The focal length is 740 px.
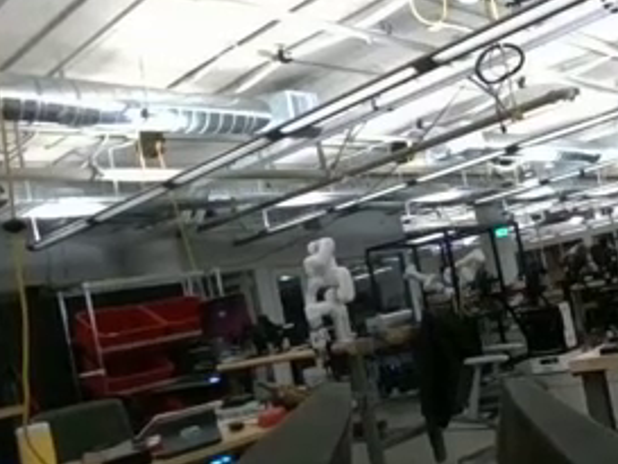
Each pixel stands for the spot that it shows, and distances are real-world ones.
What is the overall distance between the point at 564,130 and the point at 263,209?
2.167 metres

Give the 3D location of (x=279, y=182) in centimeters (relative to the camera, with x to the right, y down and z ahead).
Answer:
(-19.9, -34.3, 528.1)

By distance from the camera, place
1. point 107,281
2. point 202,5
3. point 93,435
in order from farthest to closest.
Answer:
point 107,281, point 202,5, point 93,435

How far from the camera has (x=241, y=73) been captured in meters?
4.708

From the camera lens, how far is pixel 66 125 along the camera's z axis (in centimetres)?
416.7

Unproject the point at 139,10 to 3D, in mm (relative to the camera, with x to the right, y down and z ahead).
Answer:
(-848, -1110, 3841)

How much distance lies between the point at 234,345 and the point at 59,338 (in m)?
1.170

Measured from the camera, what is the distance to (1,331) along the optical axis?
4749 mm

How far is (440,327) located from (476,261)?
3.099 feet

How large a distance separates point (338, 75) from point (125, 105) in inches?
58.12

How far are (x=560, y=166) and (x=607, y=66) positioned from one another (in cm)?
71.7

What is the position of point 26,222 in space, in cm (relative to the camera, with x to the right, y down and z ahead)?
(-192.9, -5.0, 514.8)

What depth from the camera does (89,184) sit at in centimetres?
511.8

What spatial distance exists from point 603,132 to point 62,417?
3.901 metres

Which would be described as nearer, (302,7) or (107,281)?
(302,7)

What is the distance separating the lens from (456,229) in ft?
16.441

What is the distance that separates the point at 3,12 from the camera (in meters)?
3.595

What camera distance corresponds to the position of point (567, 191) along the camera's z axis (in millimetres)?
4943

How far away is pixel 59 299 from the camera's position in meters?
5.097

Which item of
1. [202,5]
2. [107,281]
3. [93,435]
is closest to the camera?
[93,435]

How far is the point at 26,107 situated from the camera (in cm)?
395.7
